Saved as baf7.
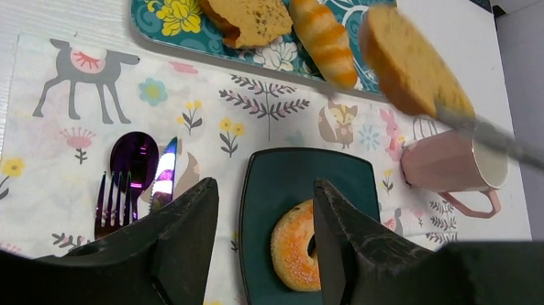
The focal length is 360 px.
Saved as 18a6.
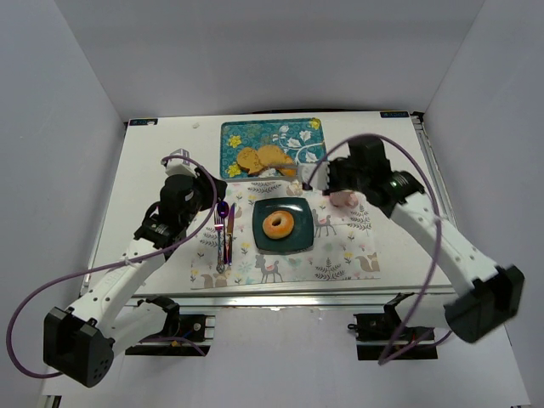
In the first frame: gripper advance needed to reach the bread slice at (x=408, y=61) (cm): 6.2
